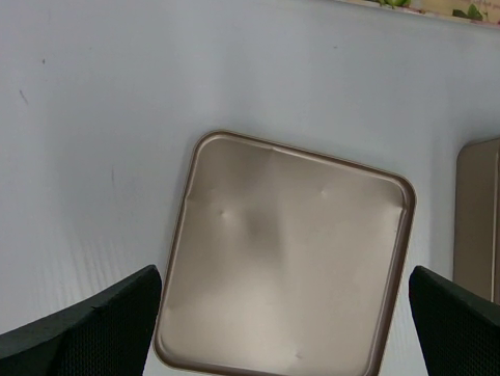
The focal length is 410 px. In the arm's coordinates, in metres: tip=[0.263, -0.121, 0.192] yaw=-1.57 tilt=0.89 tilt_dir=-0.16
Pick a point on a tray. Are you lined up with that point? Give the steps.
Tray: pixel (473, 0)
Where the gripper would land if it went straight down: (243, 251)
Gap right in the image ≈ 0.198 m
Gap up in the image ≈ 0.216 m
Image right, in the arm's axes = (cos(yaw), sin(yaw)) = (cos(-1.57), sin(-1.57)) = (0.001, -1.000)
Image up, in the arm's axes = (-sin(yaw), cos(yaw)) = (1.000, 0.001)
Move = gap right × image right + gap up × image up = 0.198 × (0.001, -1.000) + 0.216 × (1.000, 0.001) = (0.216, -0.198) m
Target = tip + move = (0.263, -0.121) + (0.216, -0.198) = (0.479, -0.319) m
Distance to move = √(0.216² + (-0.198)²) = 0.293 m
Lined up (within 0.02 m)? 0.293 ≥ 0.02, so no
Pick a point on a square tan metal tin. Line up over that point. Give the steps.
Square tan metal tin: pixel (288, 252)
Where the gripper would land if it went straight down: (243, 251)
Gap right in the image ≈ 0.036 m
Gap up in the image ≈ -0.002 m
Image right, in the arm's axes = (cos(yaw), sin(yaw)) = (cos(-1.57), sin(-1.57)) = (0.001, -1.000)
Image up, in the arm's axes = (-sin(yaw), cos(yaw)) = (1.000, 0.001)
Move = gap right × image right + gap up × image up = 0.036 × (0.001, -1.000) + (-0.002) × (1.000, 0.001) = (-0.002, -0.036) m
Target = tip + move = (0.263, -0.121) + (-0.002, -0.036) = (0.261, -0.157) m
Distance to move = √((-0.002)² + (-0.036)²) = 0.036 m
Lined up already (within 0.02 m)? 0.036 ≥ 0.02, so no
